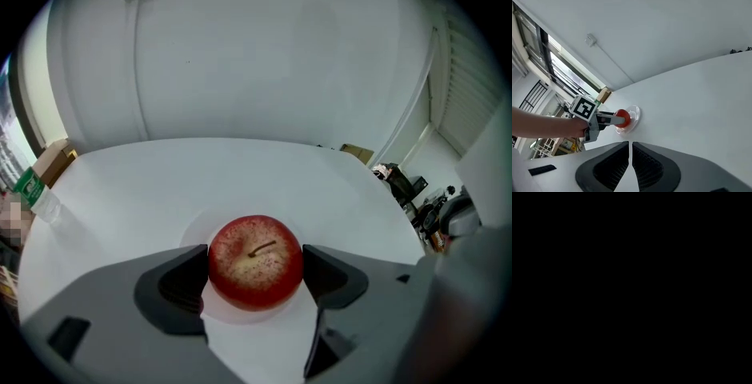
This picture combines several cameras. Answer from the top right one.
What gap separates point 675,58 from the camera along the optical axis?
44.5cm

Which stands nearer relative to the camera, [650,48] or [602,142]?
[602,142]

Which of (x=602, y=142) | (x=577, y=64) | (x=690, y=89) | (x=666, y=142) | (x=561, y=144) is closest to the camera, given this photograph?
(x=666, y=142)

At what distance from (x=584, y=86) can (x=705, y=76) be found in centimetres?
218.4

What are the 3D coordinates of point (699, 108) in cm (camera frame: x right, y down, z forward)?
(17.8, 3.1, 18.6)

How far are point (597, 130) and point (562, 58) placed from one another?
1.896 m

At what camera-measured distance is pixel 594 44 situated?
0.591 m

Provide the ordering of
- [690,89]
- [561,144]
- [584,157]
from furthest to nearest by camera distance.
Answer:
[561,144] > [690,89] > [584,157]

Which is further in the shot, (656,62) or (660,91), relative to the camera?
(656,62)

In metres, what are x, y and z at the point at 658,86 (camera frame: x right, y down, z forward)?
(0.125, -0.043, 0.378)

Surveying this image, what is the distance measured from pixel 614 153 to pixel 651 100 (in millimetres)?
302

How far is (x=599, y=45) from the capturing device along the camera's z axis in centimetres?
58.3

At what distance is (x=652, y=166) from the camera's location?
63 mm

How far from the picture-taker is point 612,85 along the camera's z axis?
916mm

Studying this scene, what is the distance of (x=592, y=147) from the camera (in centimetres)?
45.0

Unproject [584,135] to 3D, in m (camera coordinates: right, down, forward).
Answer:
(-0.158, 0.130, 0.238)

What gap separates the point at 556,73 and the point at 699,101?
3216mm

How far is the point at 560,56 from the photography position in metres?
1.281

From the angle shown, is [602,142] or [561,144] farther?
[561,144]

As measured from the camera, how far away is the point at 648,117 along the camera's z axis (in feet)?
0.982

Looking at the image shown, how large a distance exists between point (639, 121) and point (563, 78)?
2.645 m

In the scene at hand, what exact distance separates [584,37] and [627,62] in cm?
43.3

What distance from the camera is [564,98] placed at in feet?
9.766
